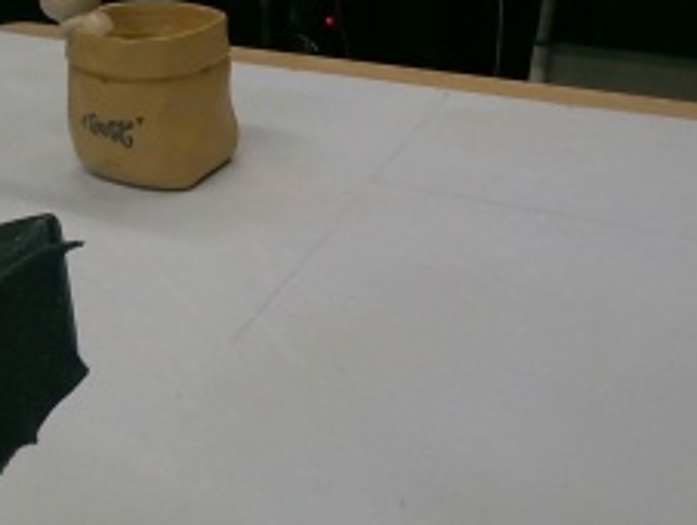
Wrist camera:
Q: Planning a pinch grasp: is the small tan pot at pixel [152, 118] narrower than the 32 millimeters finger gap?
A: no
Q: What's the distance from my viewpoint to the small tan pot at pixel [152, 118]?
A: about 31.0 centimeters
